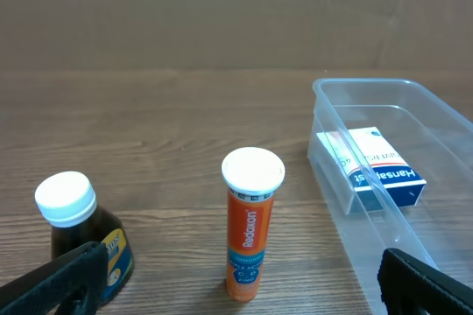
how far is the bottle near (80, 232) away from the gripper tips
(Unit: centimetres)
Roughly 13.0 centimeters.
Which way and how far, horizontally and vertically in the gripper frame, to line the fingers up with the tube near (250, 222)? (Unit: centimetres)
0.5 centimeters to the right / 2.7 centimeters down.
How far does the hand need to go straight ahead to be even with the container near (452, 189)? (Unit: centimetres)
Roughly 17.7 centimeters.
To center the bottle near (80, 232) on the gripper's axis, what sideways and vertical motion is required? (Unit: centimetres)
10.1 centimeters to the left / 4.7 centimeters down.
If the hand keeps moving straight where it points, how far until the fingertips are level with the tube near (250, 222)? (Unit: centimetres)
Roughly 5.2 centimeters.
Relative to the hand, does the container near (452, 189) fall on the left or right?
Right.
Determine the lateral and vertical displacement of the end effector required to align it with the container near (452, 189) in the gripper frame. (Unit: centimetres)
21.7 centimeters to the right / 8.5 centimeters down.
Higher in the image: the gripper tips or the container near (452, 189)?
The container near (452, 189).
